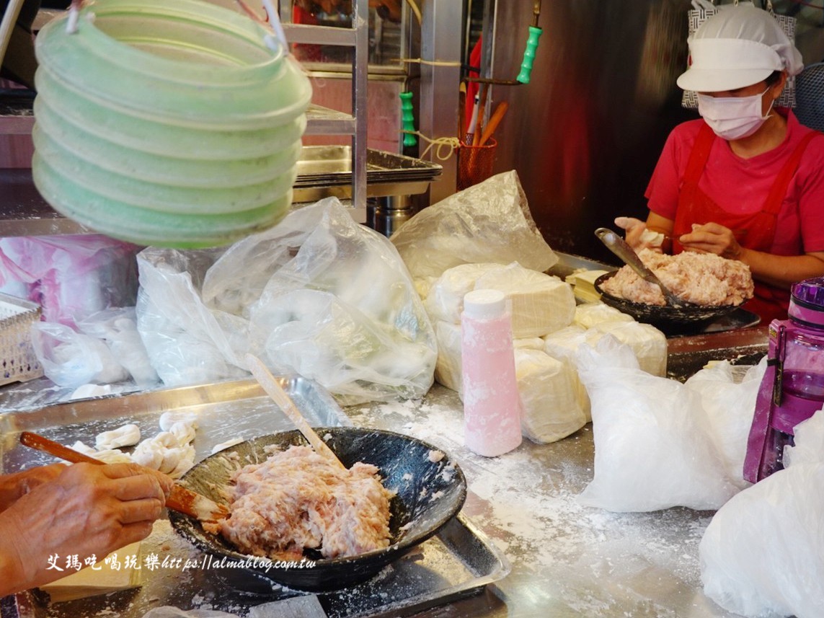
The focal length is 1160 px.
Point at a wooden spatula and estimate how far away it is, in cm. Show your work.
Pixel: (175, 495)
Edge pixels: (19, 434), (227, 515)
Span in pixels = √((227 - 19)² + (515 - 434)²) = 223 px
Real span ≈ 24.6 cm
Distance from the camera = focal length × real span / span in pixels = 1160 × 24.6 / 223 = 128.0 cm
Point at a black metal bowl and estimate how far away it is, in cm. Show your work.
Pixel: (350, 447)
Edge pixels: (172, 522), (464, 486)
Span in pixels = √((464 - 172)² + (522 - 486)²) = 294 px
Real span ≈ 34.3 cm
Distance from the camera = focal length × real span / span in pixels = 1160 × 34.3 / 294 = 135.3 cm
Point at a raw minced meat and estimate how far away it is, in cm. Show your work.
Pixel: (308, 508)
Edge pixels: (230, 505), (388, 508)
Span in pixels = √((388 - 230)² + (508 - 505)²) = 158 px
Real span ≈ 17.6 cm
Distance from the camera = focal length × real span / span in pixels = 1160 × 17.6 / 158 = 129.2 cm
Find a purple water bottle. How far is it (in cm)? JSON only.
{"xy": [807, 365], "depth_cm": 139.4}
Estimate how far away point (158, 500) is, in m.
1.247
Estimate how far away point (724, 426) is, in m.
1.486
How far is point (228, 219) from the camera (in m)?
0.969
